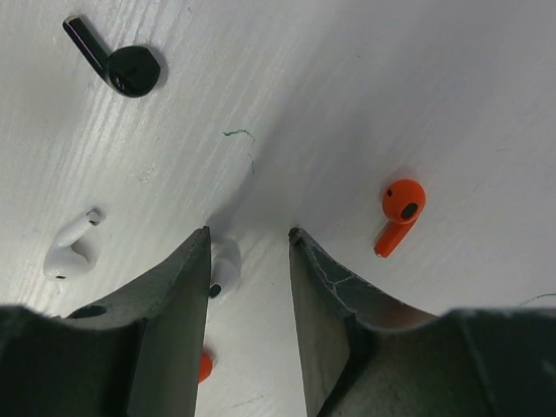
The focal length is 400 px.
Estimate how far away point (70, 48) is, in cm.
12.8
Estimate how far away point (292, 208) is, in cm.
14.7
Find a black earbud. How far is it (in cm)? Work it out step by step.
Position in the image: (131, 70)
Endpoints: (75, 44), (156, 81)
Span in the image = sqrt((156 - 75)^2 + (81 - 44)^2) = 89 px
Physical span ≈ 2.8 cm
Depth = focal length * physical span / span in the image = 400 * 2.8 / 89 = 12.6 cm
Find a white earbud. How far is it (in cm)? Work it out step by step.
Position in the image: (64, 265)
Endpoints: (64, 279), (76, 219)
Span in the image = sqrt((76 - 64)^2 + (279 - 219)^2) = 61 px
Physical span ≈ 2.3 cm
Depth = focal length * physical span / span in the image = 400 * 2.3 / 61 = 15.1 cm
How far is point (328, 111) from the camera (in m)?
0.13
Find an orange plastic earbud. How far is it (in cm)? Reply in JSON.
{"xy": [404, 199], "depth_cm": 13.0}
